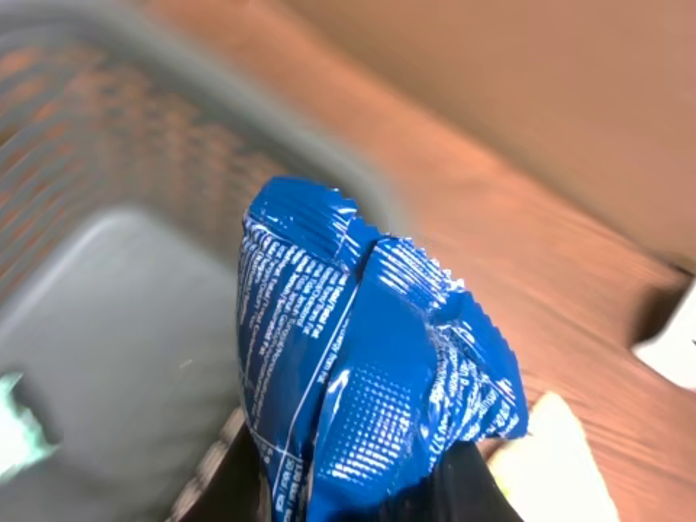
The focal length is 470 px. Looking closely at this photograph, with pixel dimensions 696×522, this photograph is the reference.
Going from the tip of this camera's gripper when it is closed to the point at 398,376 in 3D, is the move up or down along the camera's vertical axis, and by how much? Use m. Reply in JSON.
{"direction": "up", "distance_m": 0.017}

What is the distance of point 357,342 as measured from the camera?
7.0 centimetres

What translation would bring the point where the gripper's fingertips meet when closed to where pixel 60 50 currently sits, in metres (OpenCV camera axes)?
(-0.185, -0.171, 0.206)

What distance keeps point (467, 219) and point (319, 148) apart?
37.8cm

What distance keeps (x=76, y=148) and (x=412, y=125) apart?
1.371 feet

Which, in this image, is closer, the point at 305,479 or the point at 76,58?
the point at 305,479

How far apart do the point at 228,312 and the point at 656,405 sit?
56.3 cm

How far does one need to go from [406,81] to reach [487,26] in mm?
146

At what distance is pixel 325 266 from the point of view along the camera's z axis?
0.254 ft

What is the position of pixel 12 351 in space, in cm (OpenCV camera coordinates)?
(-31.4, 8.5, 43.4)

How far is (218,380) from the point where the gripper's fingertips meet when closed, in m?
0.412

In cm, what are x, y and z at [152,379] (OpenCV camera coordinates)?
(-19.1, 11.6, 45.8)

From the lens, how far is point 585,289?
2.108 ft

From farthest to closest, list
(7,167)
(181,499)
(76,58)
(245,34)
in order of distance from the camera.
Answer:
(245,34) → (181,499) → (7,167) → (76,58)

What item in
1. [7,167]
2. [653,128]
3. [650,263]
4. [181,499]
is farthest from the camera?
[650,263]

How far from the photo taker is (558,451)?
53.0 centimetres

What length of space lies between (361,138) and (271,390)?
583 mm

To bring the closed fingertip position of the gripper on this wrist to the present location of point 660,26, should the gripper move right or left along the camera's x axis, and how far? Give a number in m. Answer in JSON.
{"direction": "right", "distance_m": 0.303}

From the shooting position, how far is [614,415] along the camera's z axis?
0.596 meters

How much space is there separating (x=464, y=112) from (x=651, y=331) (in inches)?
15.70

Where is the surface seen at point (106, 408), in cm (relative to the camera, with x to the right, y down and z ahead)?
(-22.8, 13.9, 44.0)

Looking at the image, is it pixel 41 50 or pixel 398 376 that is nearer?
pixel 398 376

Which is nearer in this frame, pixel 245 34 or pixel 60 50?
pixel 60 50

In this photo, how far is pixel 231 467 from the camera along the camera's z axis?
6.3cm

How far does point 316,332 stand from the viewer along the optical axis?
0.232 ft

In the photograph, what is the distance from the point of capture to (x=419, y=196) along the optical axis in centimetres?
61.8

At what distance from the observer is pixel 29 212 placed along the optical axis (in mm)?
405
